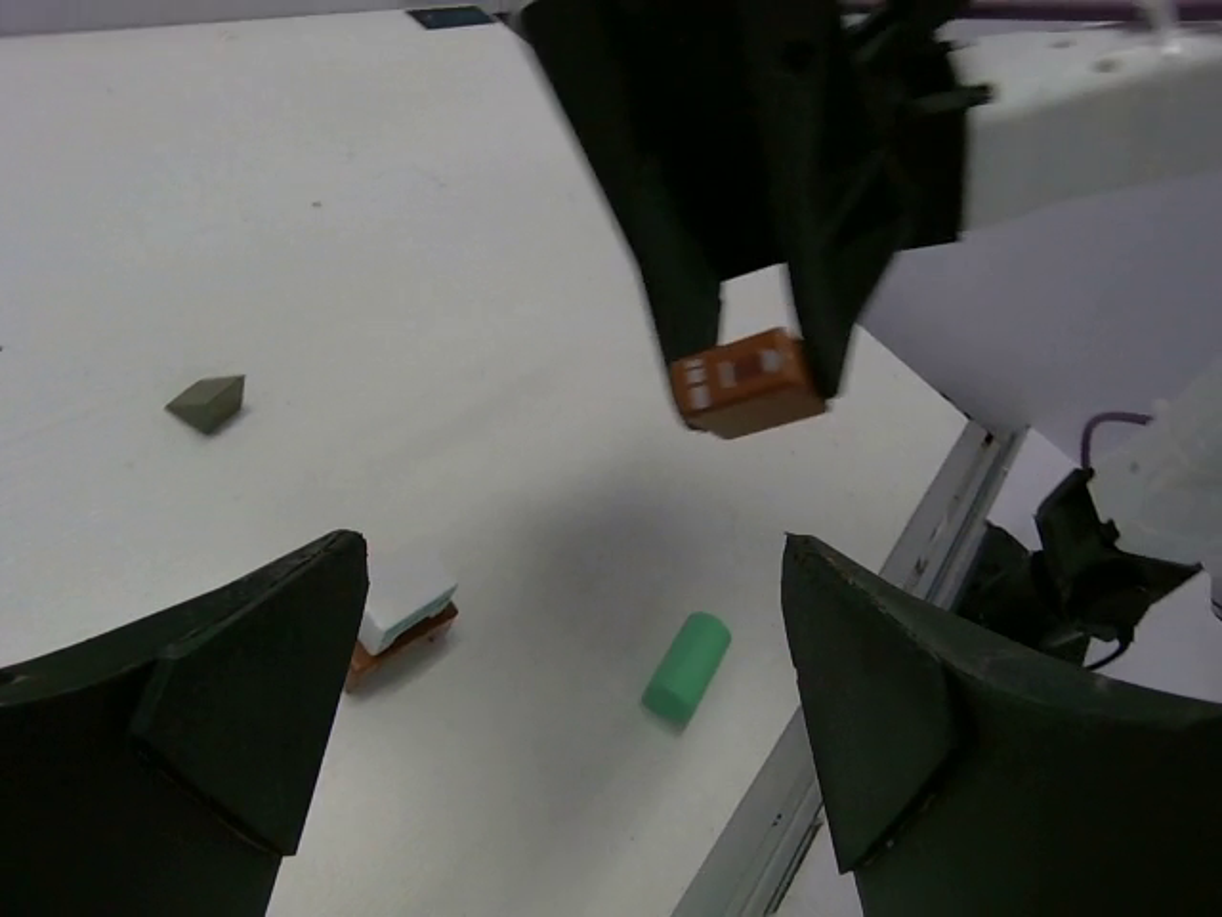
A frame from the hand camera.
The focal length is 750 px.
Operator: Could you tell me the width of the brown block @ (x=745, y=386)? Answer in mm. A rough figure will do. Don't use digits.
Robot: Thirty millimetres
